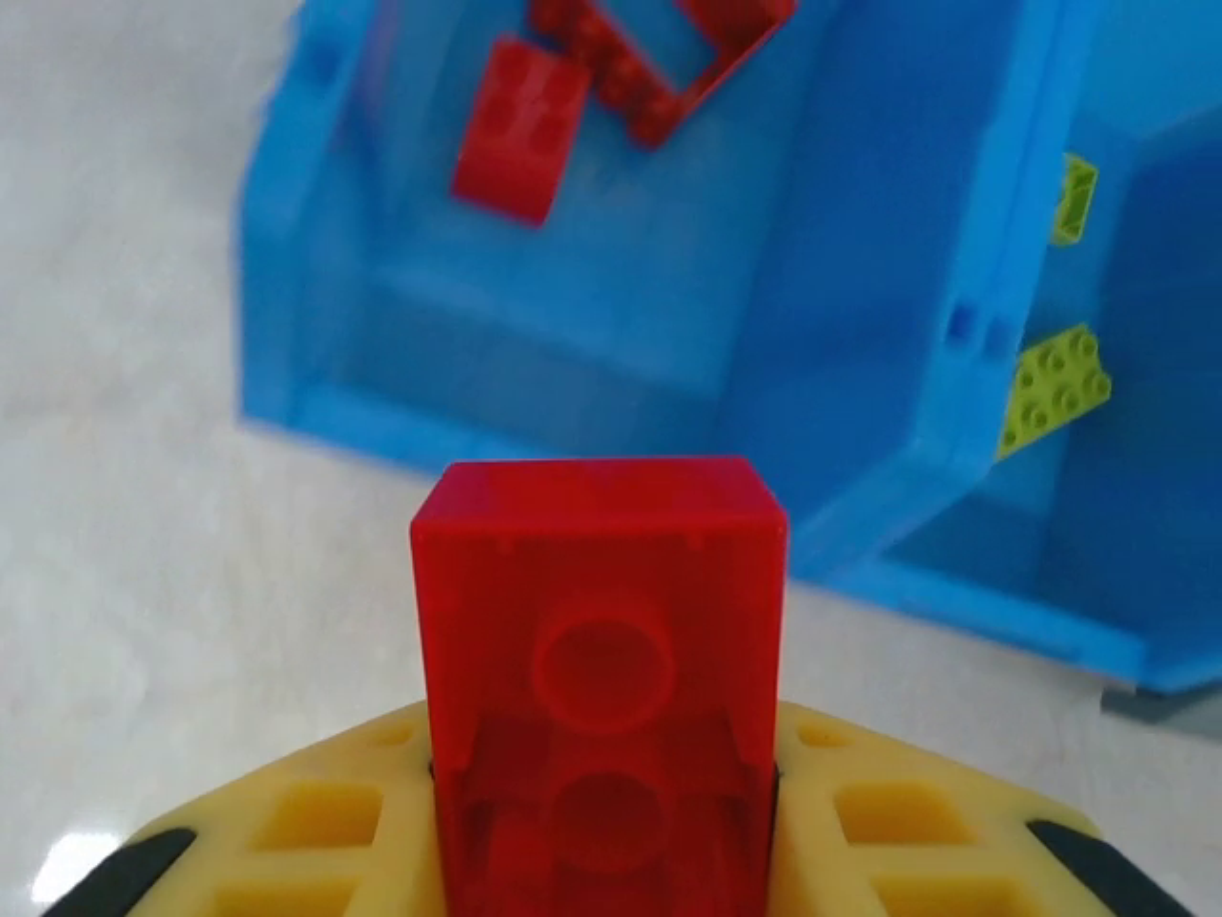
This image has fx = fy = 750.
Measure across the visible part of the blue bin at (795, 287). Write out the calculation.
Physical size ≈ 17.0 cm
Edges: (241, 289), (1033, 289)
Size in pixels = 1033 - 241 = 792 px
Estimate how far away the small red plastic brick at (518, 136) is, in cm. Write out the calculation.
Physical size ≈ 5.0 cm
Edges: (494, 207), (548, 52)
Size in pixels = √((548 - 494)² + (207 - 52)²) = 164 px
Distance = focal length · physical size / size in pixels = 750 · 5.0 / 164 = 22.9 cm
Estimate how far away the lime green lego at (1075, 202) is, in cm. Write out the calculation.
Physical size ≈ 3.4 cm
Edges: (1069, 245), (1082, 160)
Size in pixels = √((1082 - 1069)² + (245 - 160)²) = 86 px
Distance = focal length · physical size / size in pixels = 750 · 3.4 / 86 = 29.7 cm
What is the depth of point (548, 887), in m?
0.069
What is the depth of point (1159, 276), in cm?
29.0
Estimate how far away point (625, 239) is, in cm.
26.0
